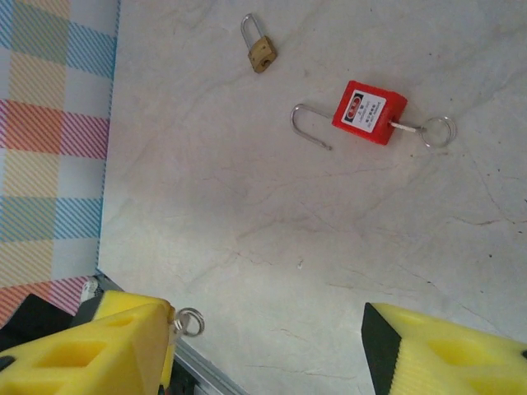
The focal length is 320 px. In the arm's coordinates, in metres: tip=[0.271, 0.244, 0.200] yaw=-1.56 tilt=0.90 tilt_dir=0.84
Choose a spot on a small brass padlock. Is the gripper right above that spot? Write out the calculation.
Small brass padlock: pixel (262, 51)
Spot straight below the gripper: (443, 265)
Offset right in the image ≈ -0.156 m
Offset up in the image ≈ 0.216 m
Image right, in the arm's axes = (cos(yaw), sin(yaw)) = (cos(-1.56), sin(-1.56)) = (0.011, -1.000)
Image up, in the arm's axes = (-sin(yaw), cos(yaw)) = (1.000, 0.011)
Move = offset right × image right + offset up × image up = -0.156 × (0.011, -1.000) + 0.216 × (1.000, 0.011) = (0.214, 0.158) m
New position = tip + move = (0.271, 0.244) + (0.214, 0.158) = (0.485, 0.402) m
Length of the move = √(0.214² + 0.158²) = 0.266 m
Lined up (within 0.02 m)? 0.266 ≥ 0.02, so no
